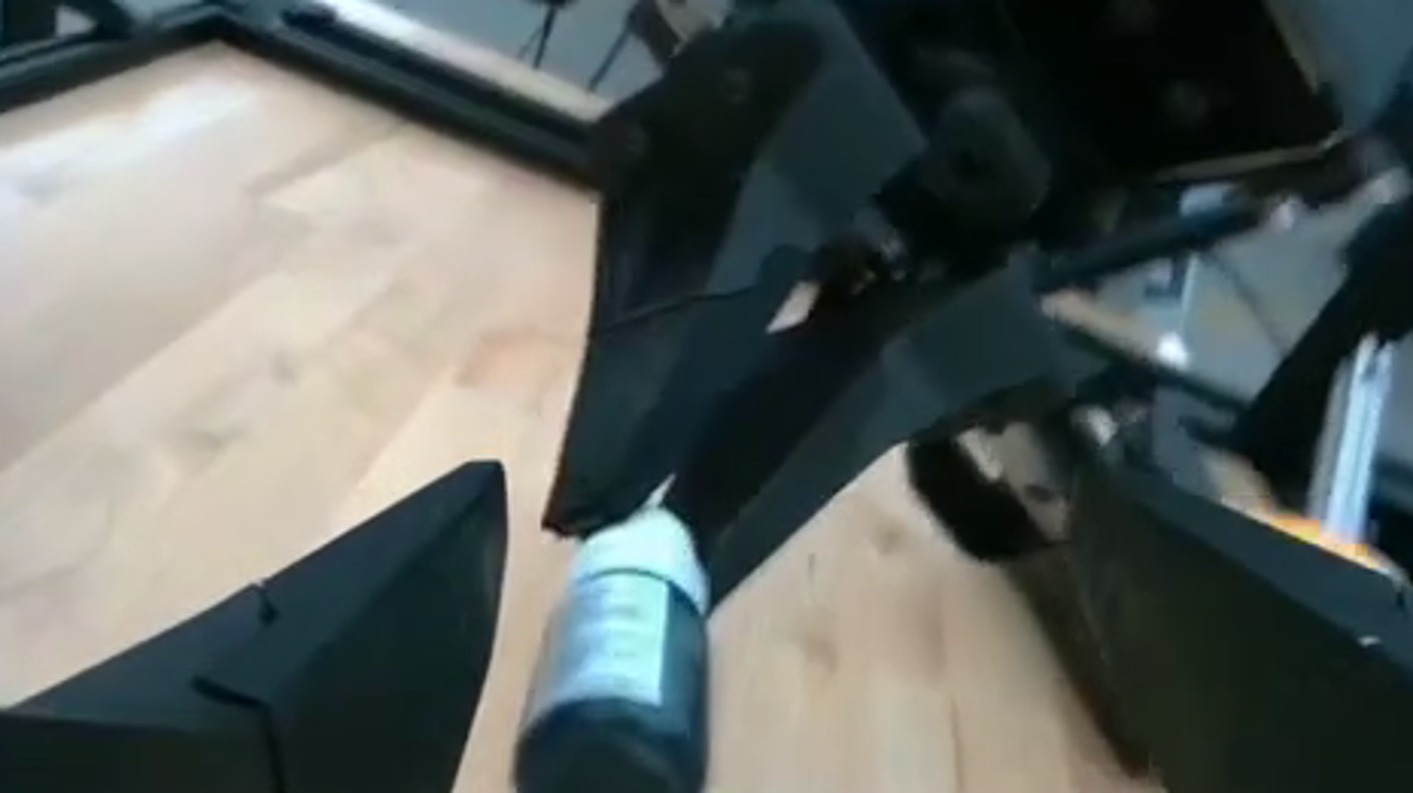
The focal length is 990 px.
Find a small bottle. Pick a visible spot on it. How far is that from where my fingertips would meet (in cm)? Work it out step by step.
Where the fingertips would meet: at (786, 495), depth ≈ 11.0 cm
Small bottle: at (609, 767), depth ≈ 8.9 cm
Ahead = object depth − fingertip depth = 8.9 − 11.0 = -2.1 cm
Right of the fingertips ≈ -1.8 cm
Down from the fingertips ≈ 2.1 cm
Total distance = √(ahead² + right² + down²) = √((-2.1)² + (-1.8)² + 2.1²) = 3.5 cm
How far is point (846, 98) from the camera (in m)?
0.141
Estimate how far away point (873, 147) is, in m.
0.144
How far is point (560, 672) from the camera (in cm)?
9.4
